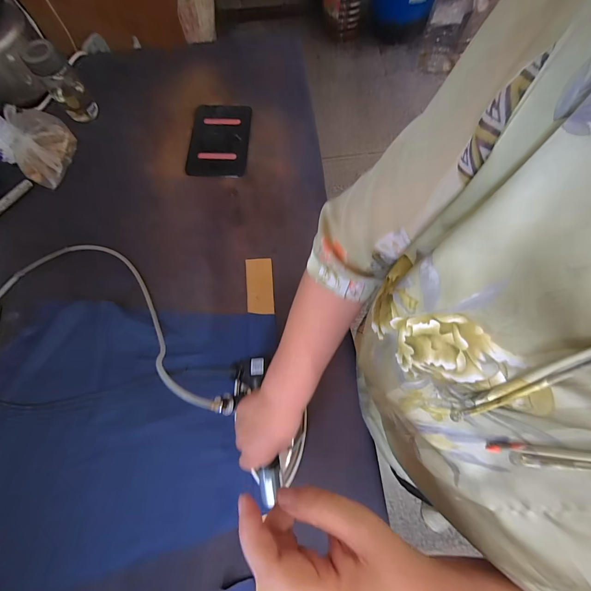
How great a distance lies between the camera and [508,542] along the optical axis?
20.3cm

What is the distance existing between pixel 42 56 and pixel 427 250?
35.38 inches

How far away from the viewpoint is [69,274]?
2.083 ft

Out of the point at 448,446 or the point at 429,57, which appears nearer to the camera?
the point at 448,446

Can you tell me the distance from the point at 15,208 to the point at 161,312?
1.498ft

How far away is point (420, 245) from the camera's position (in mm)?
247

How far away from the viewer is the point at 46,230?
75.4 cm

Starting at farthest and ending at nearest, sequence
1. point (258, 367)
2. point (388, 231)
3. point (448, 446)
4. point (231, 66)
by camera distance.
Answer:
point (231, 66) > point (258, 367) > point (388, 231) > point (448, 446)

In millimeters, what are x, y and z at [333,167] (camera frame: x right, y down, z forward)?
(207, -697, 1660)

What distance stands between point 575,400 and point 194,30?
211.6 cm

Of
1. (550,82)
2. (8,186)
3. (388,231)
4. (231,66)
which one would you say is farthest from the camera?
(231,66)

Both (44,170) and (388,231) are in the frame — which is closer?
(388,231)

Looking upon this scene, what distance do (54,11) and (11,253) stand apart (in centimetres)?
95.8

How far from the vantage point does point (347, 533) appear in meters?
0.201

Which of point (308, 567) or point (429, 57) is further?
point (429, 57)

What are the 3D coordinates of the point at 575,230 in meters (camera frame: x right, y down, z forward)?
(0.140, -0.033, 0.152)

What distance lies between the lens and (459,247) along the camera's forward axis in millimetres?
198

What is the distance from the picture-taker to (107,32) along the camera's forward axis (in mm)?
1260

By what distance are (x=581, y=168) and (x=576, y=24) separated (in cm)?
6.6

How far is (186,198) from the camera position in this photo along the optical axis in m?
0.692

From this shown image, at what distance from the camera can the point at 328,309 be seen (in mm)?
371

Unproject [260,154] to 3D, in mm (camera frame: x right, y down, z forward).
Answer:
(-86, -347, 750)

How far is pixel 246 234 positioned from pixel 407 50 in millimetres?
2120
